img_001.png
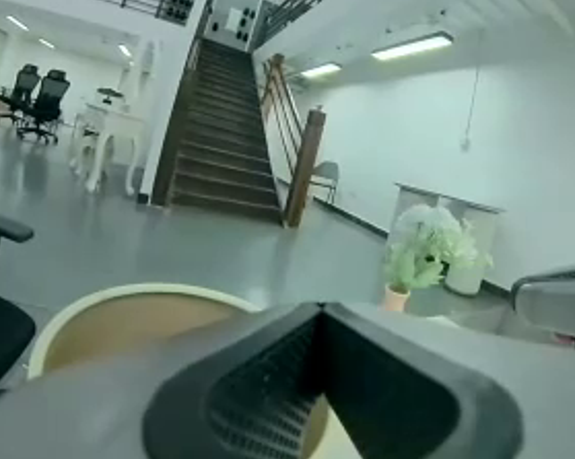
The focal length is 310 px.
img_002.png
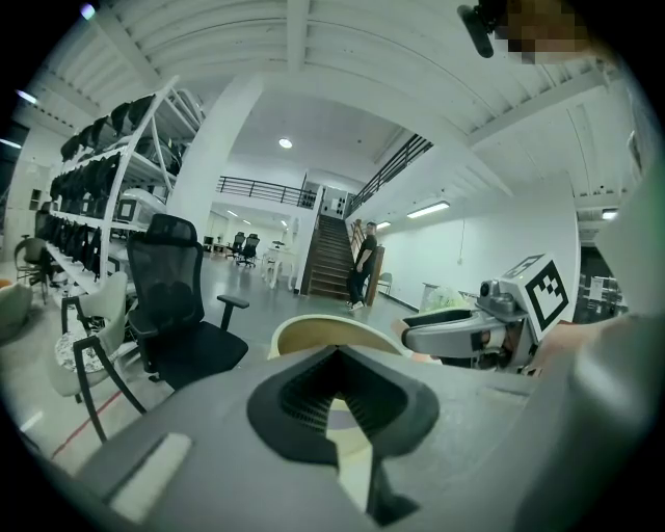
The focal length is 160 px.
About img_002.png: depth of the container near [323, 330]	0.26 m
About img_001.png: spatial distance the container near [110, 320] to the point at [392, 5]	3.21 m
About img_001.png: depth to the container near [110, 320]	0.22 m
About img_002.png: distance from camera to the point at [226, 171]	4.70 m
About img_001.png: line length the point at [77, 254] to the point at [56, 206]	0.73 m
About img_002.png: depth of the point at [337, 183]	5.75 m
